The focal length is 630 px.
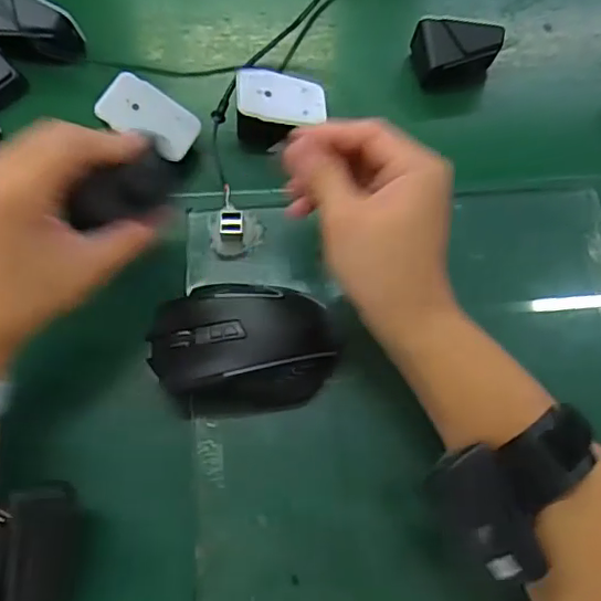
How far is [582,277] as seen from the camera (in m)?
0.442

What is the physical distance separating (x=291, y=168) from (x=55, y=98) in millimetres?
260

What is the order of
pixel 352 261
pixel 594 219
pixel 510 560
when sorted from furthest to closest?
pixel 594 219 → pixel 352 261 → pixel 510 560

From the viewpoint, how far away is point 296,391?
0.397 meters

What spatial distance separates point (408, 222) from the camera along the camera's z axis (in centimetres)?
34.6

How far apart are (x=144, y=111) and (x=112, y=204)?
0.126m

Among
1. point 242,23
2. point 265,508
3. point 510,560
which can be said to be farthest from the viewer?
point 242,23

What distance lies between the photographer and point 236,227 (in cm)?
42.2

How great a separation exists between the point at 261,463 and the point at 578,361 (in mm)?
227

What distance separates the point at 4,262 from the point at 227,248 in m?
0.154

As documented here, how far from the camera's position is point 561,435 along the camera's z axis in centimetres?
32.9

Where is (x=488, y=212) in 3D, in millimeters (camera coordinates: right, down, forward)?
(144, -67, 482)

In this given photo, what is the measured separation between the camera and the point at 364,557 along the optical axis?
38.6 cm

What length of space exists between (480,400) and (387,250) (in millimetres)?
94

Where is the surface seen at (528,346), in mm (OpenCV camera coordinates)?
(165, 33, 455)

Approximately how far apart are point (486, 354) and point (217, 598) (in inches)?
8.34

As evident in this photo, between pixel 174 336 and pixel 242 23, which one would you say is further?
pixel 242 23

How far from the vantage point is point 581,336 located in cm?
43.5

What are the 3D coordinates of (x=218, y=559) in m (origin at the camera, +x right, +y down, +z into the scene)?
(-0.049, 0.155, 0.378)

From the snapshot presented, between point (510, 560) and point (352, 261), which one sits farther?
point (352, 261)

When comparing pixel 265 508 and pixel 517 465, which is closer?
pixel 517 465

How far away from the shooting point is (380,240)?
0.348 metres

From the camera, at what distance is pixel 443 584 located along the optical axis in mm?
370
